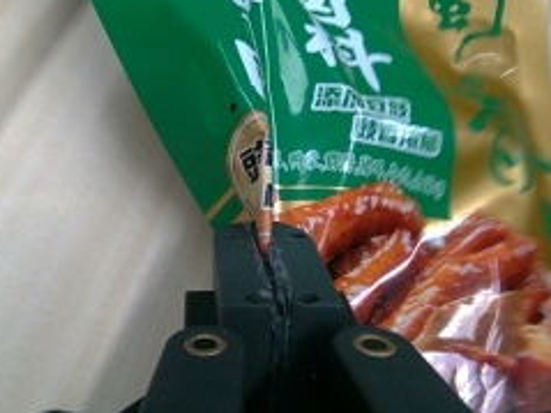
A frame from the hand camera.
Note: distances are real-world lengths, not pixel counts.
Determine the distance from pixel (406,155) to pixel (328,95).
1.2 inches
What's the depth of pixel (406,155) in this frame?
5.3 inches
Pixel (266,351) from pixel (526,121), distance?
4.5 inches
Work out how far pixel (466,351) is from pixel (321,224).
1.8 inches
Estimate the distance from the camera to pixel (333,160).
4.5 inches
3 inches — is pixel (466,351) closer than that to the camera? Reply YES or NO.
NO
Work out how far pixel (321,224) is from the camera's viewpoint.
4.2 inches
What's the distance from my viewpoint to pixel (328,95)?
4.7 inches
